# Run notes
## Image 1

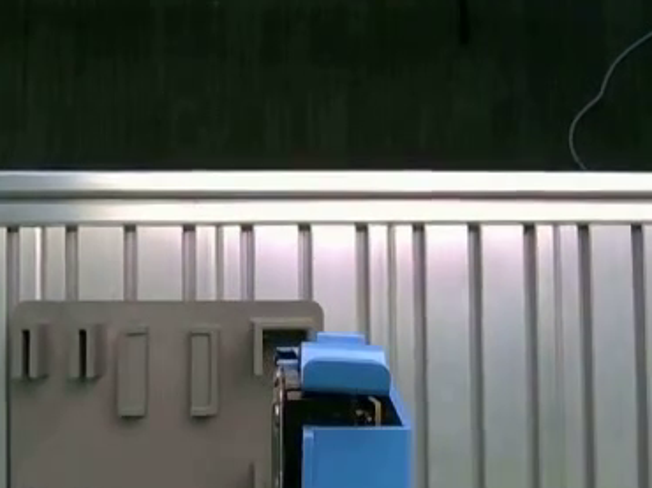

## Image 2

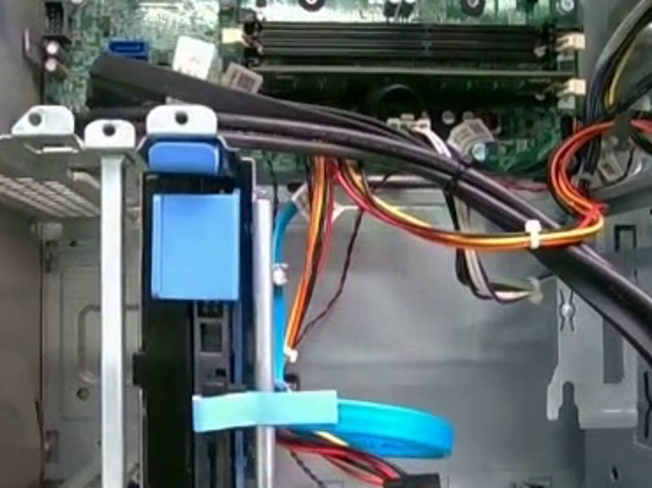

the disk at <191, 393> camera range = 172 millimetres
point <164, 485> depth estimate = 169 millimetres
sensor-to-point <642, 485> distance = 276 millimetres
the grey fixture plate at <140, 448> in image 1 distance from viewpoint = 447 millimetres
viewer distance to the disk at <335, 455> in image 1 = 118 millimetres
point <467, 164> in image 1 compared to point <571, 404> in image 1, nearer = Point <571, 404> in image 1
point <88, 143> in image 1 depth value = 1278 millimetres
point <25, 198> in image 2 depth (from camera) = 248 millimetres
